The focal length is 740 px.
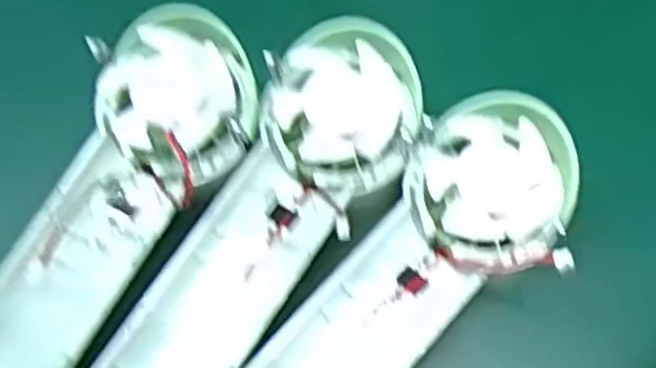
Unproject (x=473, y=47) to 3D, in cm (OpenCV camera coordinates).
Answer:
(6.7, -6.3, 33.7)

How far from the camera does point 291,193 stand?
303 millimetres

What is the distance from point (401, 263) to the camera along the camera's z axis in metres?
0.290

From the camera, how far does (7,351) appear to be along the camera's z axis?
29.9cm

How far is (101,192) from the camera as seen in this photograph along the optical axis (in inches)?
12.06

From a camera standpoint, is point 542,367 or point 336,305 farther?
point 542,367

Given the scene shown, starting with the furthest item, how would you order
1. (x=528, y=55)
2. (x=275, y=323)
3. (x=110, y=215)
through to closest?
(x=528, y=55) → (x=110, y=215) → (x=275, y=323)

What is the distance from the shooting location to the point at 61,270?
301mm

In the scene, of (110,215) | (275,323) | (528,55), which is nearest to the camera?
(275,323)

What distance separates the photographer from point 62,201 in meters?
0.300

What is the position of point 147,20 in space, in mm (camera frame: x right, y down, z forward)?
(-68, -62, 293)

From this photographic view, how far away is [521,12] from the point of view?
1.116ft

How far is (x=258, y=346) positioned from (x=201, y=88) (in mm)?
99

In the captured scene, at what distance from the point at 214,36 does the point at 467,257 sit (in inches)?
5.10

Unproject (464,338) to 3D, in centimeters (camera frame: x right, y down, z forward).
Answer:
(5.8, 6.5, 30.5)

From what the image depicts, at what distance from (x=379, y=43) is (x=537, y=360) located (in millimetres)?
149

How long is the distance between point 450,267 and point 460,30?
117mm

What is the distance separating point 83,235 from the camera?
30.5 cm

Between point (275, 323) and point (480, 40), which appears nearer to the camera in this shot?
point (275, 323)

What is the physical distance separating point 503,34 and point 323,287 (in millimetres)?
147

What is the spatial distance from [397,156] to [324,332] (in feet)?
0.243

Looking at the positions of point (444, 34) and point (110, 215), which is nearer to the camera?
point (110, 215)

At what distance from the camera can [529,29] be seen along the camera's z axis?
0.339 metres
